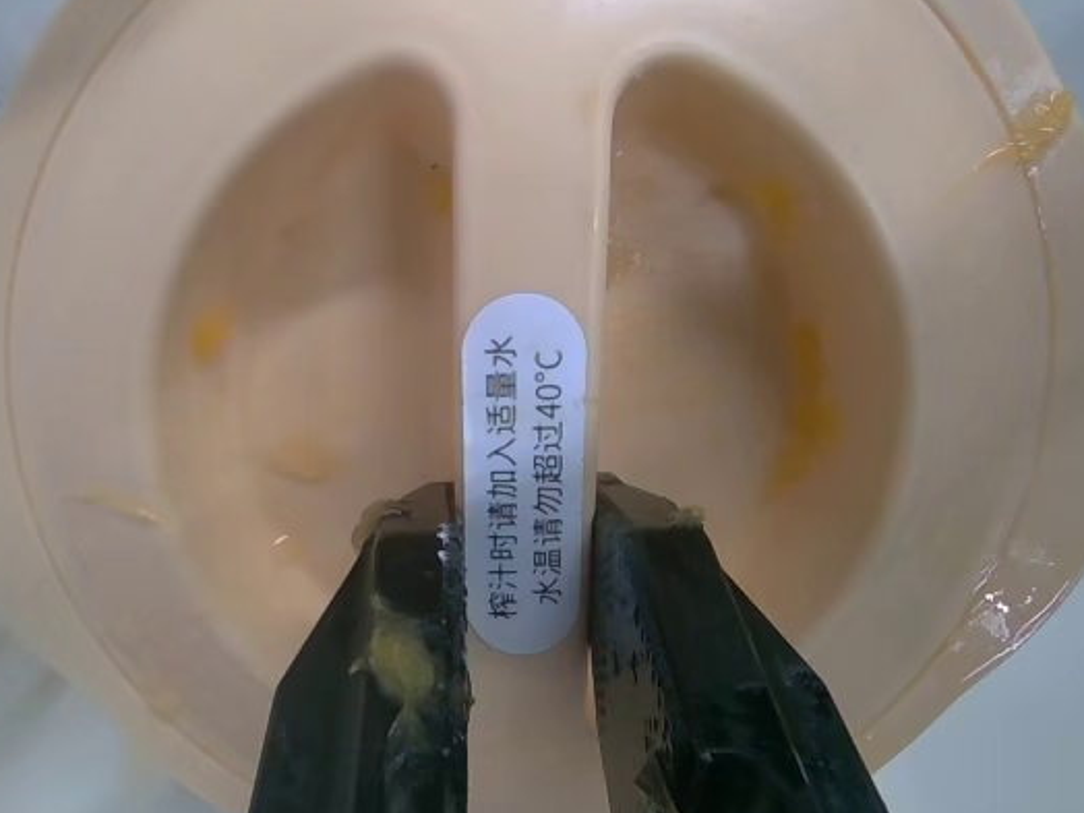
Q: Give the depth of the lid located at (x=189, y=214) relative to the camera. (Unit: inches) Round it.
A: It's roughly 4 in from the lens.
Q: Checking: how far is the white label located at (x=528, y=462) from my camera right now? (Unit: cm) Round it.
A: It's roughly 9 cm from the lens.
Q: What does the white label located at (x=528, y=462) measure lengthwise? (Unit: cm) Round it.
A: 4 cm or so.
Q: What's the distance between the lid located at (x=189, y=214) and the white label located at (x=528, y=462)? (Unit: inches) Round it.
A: I get 2 in.
